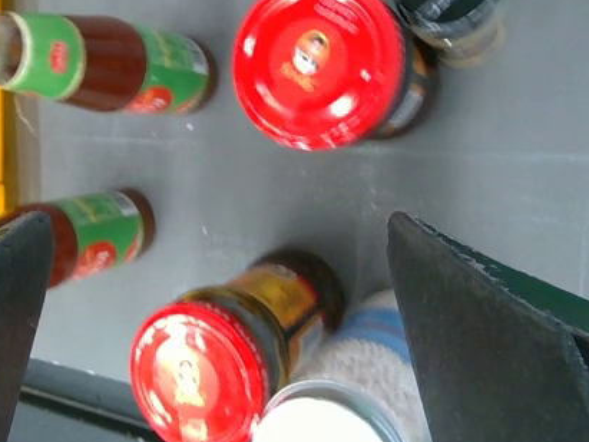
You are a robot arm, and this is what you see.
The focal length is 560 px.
Measured point to point, the jar lid @ (321, 62) and the red-lidded jar @ (219, 350) are 122 millimeters apart.
The width of the jar lid @ (321, 62) is 65 millimeters.
